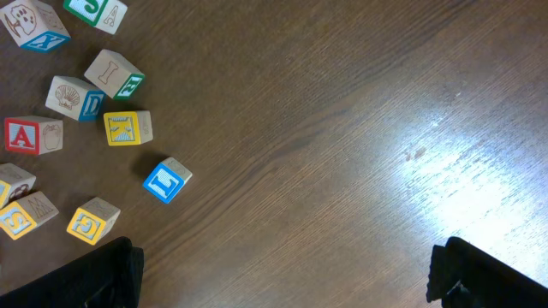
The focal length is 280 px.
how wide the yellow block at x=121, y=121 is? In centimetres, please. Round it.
3 centimetres

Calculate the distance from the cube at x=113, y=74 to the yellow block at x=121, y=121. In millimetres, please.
42 millimetres

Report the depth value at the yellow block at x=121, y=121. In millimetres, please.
254 millimetres

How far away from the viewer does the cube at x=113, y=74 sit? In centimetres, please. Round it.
25 centimetres

